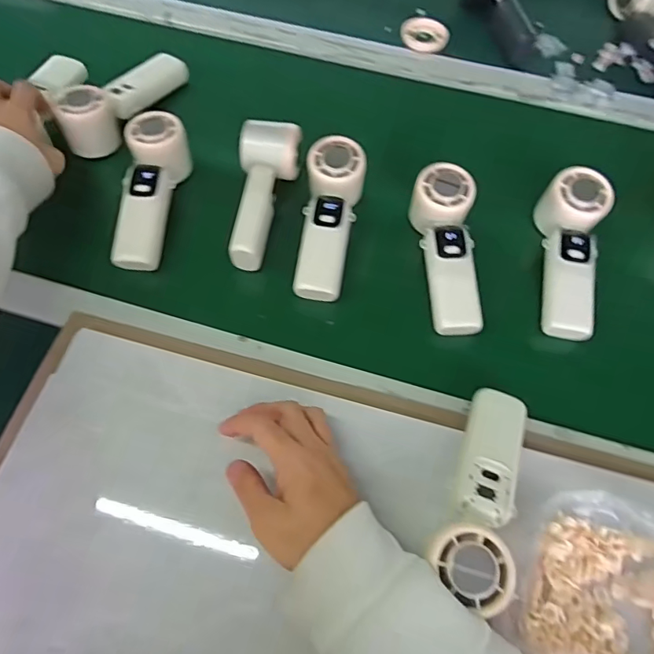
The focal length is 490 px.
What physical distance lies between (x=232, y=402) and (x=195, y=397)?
0.032 meters

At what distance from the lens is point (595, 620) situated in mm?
345

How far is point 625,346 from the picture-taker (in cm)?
55.7

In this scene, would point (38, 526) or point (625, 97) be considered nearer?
point (38, 526)

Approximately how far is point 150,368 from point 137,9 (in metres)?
0.531

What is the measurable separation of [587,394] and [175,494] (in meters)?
0.475

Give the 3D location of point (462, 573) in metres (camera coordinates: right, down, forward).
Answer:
(0.092, 0.167, 0.332)

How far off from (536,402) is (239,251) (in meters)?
0.420

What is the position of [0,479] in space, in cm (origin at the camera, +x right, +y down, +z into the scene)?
(-26.1, 12.2, 39.1)

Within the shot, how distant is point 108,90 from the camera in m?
0.538

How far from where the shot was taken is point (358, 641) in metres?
0.283

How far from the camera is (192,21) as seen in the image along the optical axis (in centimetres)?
64.3

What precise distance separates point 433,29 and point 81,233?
503 mm

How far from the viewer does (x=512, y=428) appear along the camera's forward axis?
0.388 meters

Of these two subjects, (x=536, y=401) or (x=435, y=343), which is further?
(x=536, y=401)

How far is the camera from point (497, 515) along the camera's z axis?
0.345 meters

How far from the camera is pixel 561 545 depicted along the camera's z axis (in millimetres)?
360

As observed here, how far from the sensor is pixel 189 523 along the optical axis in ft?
1.257

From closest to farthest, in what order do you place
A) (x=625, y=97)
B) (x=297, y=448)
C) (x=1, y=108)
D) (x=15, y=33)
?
(x=297, y=448)
(x=1, y=108)
(x=625, y=97)
(x=15, y=33)

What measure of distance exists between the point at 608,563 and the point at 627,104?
52.4 centimetres

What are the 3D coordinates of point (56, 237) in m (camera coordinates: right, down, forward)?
(-0.252, -0.083, 0.456)

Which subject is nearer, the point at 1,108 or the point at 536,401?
the point at 1,108

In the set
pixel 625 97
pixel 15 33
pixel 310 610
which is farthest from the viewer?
pixel 15 33
